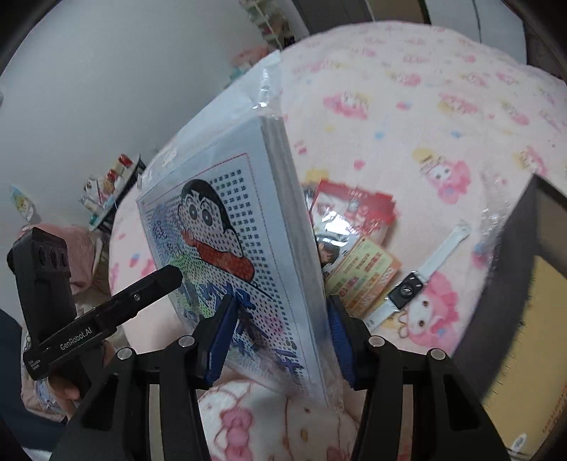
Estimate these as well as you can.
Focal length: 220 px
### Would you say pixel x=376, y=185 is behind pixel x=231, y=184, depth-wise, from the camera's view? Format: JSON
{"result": true}

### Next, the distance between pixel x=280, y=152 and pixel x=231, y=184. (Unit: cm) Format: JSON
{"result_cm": 2.6}

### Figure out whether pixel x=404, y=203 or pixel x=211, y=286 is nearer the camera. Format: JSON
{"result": "pixel x=211, y=286"}

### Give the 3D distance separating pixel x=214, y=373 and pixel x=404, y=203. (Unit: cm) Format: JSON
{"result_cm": 27.8}

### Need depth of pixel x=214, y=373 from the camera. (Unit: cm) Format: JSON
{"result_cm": 7.0}

